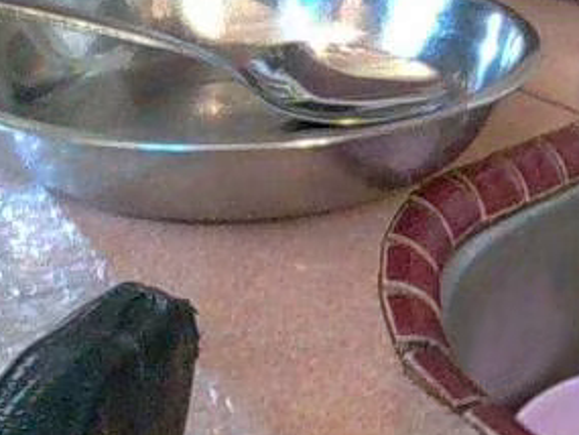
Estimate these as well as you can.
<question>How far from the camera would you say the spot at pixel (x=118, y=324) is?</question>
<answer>Maybe 8.5 cm.</answer>
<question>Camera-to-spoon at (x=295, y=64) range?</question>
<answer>Its depth is about 30.0 cm.</answer>
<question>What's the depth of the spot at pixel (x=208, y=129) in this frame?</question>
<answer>Its depth is about 27.0 cm.</answer>
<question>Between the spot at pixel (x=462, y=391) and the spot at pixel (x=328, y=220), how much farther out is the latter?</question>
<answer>6.1 cm, approximately.</answer>
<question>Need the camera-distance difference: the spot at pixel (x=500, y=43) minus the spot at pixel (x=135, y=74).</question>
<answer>I'd say -4.5 cm.</answer>
